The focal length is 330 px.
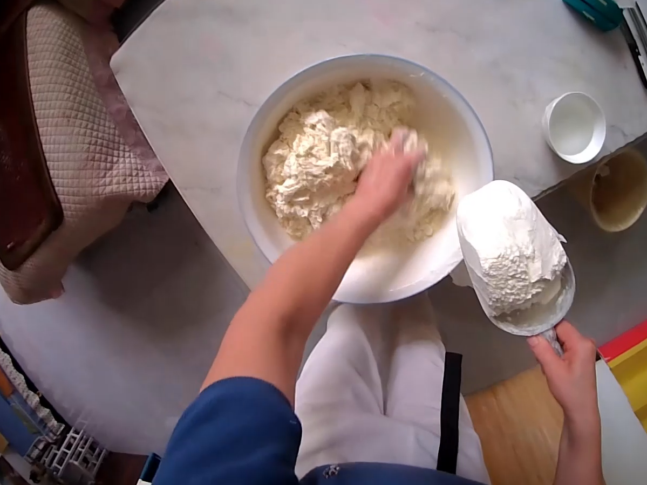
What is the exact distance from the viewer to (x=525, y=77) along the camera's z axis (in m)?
0.460

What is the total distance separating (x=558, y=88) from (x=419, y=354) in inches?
24.31

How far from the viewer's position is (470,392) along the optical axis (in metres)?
1.426

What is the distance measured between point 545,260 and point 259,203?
1.325 ft

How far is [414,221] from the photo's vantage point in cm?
54.8

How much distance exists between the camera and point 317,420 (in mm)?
481

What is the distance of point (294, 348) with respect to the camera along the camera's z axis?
1.049 ft

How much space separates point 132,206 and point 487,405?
1.648 metres

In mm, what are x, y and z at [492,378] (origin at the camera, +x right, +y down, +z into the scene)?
(736, 626, 1272)

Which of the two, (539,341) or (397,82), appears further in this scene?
(397,82)

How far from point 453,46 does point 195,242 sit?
0.951m

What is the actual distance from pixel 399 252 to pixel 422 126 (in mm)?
217

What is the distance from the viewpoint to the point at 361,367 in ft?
1.871

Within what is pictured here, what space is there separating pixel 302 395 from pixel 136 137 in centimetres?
89.5

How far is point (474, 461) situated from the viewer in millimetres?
418

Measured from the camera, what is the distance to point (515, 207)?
284mm

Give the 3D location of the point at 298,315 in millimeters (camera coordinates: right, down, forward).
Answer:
(-26, 72, 326)

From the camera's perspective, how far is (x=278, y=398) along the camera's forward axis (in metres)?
0.232

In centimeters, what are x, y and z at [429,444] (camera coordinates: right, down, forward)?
(14.6, 31.1, 41.9)
